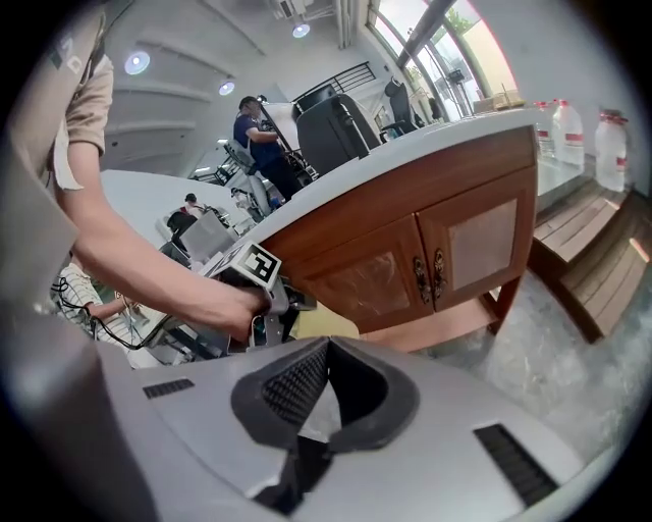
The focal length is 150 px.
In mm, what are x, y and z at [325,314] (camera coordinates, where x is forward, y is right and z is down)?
(327, -10, 116)

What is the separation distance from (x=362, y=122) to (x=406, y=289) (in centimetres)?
82.9

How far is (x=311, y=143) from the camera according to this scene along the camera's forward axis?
70.0cm

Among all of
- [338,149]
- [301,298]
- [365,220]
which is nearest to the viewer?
[365,220]

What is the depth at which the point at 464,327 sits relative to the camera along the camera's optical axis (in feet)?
1.48

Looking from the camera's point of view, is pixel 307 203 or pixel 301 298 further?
pixel 301 298

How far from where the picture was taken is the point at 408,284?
0.30 m

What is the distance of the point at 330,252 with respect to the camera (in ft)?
0.88

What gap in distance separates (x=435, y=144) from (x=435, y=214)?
4.13 inches

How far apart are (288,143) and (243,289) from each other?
1189 mm

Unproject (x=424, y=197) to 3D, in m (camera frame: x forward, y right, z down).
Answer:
(0.195, 0.138, -0.095)

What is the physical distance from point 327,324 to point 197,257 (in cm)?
158.5

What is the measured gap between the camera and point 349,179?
183 millimetres

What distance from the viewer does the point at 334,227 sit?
237mm

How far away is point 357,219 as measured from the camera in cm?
22.7

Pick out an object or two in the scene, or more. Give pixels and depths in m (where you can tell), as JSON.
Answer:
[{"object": "cabinet doors", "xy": [429, 254], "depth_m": 0.250}, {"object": "wooden bench", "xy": [591, 254]}]

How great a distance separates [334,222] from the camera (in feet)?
0.76

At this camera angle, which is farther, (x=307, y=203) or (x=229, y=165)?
(x=229, y=165)
